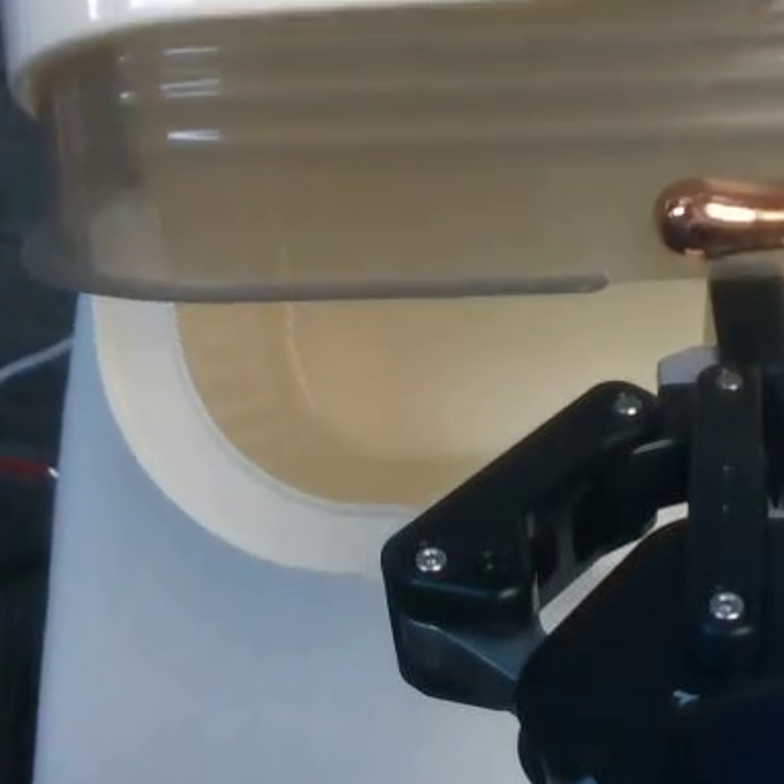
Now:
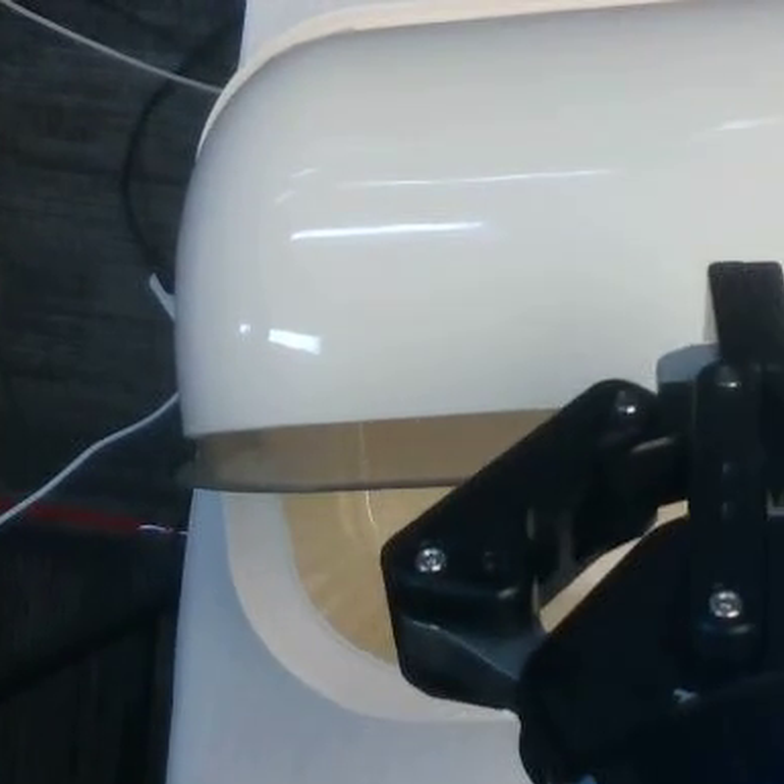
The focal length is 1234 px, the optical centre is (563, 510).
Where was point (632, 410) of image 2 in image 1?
moved
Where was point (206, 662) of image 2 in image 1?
[90, 548]
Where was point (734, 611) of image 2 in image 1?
moved
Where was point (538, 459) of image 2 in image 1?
moved
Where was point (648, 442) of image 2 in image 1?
moved
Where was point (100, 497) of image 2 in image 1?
[6, 439]
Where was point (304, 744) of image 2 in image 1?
[210, 649]
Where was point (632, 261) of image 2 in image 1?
out of view
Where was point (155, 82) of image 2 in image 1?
out of view
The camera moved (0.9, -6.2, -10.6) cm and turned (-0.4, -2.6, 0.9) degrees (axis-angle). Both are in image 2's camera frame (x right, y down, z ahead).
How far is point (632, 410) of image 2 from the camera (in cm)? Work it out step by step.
Match in image 1: it moved, so can't triangulate
Estimated depth ≈ 18.3 cm
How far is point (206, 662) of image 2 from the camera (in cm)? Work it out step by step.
Match in image 1: (90, 548)
Lens distortion: small
Corrected for the turn = (90, 548) rotated by (0.4, 2.6, -0.9) degrees = (154, 546)
Shift in y = 546 - 662 = -116 px
Pixels from centre = 546 - 510 = 36 px
Depth = (focal length × move down - pixels from centre × move ahead) / shift = (1234 × (-6.2) - 36 × (-10.6)) / (-116) = (-7650.8 - (-381.6)) / (-116) = -7269.2 / (-116) = 62.7 cm
